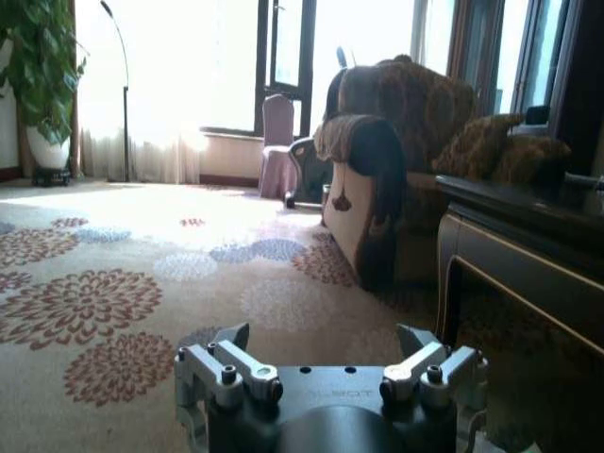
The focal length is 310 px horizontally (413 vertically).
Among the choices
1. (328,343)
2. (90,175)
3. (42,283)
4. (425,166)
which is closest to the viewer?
(328,343)

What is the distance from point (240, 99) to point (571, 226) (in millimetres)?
3851

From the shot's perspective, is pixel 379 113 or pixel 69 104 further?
pixel 69 104

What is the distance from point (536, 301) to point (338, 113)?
1570mm

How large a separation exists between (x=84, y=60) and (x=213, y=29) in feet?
4.660

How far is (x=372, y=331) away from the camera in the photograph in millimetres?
1276

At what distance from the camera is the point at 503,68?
346.9 cm

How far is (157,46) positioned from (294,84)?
166.6 centimetres

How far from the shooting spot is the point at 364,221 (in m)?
1.564

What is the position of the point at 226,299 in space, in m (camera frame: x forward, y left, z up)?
(1.390, 0.352, -0.230)

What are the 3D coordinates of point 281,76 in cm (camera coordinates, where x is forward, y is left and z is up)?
(399.7, 30.3, 151.0)

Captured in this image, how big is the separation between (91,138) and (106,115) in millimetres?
274

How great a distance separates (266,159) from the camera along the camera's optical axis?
3489mm

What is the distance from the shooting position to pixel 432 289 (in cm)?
168.1

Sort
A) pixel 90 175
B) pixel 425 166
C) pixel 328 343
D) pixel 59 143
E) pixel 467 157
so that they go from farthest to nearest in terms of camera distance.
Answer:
1. pixel 90 175
2. pixel 59 143
3. pixel 425 166
4. pixel 467 157
5. pixel 328 343

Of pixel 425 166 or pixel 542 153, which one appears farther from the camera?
pixel 425 166

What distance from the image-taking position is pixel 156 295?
53.13 inches

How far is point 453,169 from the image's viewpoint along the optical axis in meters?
1.872

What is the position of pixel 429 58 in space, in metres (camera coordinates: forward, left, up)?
(4.036, -1.646, 1.717)

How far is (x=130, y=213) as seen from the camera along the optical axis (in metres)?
2.436

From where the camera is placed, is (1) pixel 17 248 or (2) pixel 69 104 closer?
(1) pixel 17 248

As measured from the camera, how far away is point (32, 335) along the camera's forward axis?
104.1 centimetres

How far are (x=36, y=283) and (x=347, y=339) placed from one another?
1.372 metres
